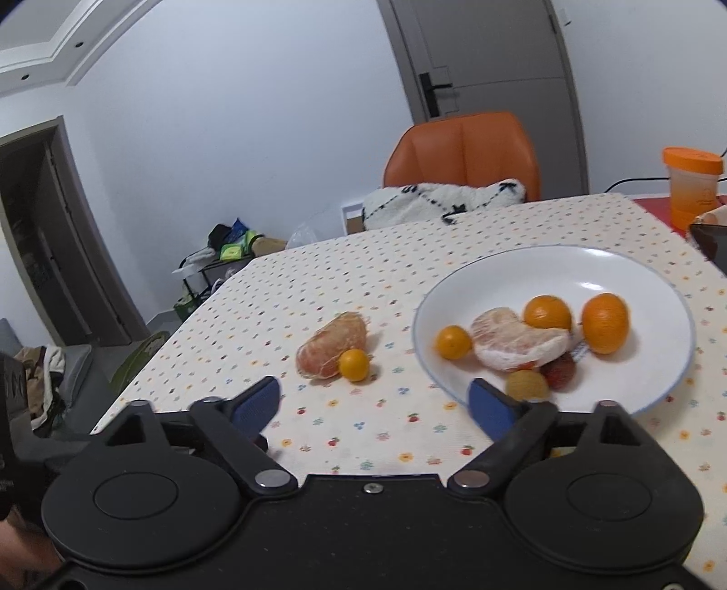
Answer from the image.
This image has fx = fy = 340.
The point at (x=255, y=253) sits 177.5 centimeters from the camera.
The red fruit seen at (x=561, y=370) sits 17.7 centimeters from the camera.
The yellow fruit seen at (x=527, y=385) sits 17.3 centimeters from the camera.
The peeled segment seen at (x=518, y=343) sits 19.2 centimeters from the camera.
The plate seen at (x=636, y=386) sits 15.6 centimeters from the camera.
The point at (x=308, y=570) sits 3.5 centimeters from the camera.
In camera coordinates, the point at (x=123, y=266) has a depth of 216.1 centimeters.
